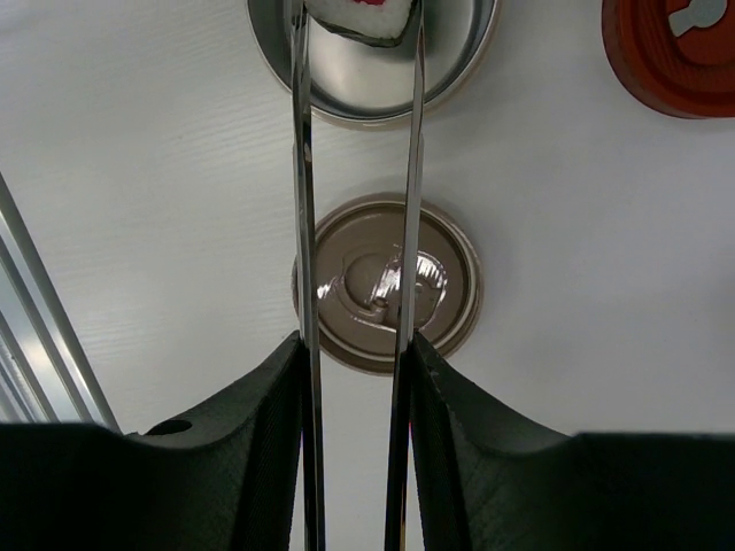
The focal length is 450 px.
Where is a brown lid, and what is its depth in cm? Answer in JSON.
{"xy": [361, 235], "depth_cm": 27.2}
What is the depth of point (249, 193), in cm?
27.8
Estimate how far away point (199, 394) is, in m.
0.335
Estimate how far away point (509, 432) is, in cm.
7.3
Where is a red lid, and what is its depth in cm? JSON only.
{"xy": [670, 48], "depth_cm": 21.7}
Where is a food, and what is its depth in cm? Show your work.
Position in the image: (369, 22)
Edge pixels: (319, 23), (408, 23)
Apparent size = 408 − 319 = 89 px
Physical size ≈ 3.4 cm
Distance = focal length × physical size / apparent size = 450 × 3.4 / 89 = 17.2 cm
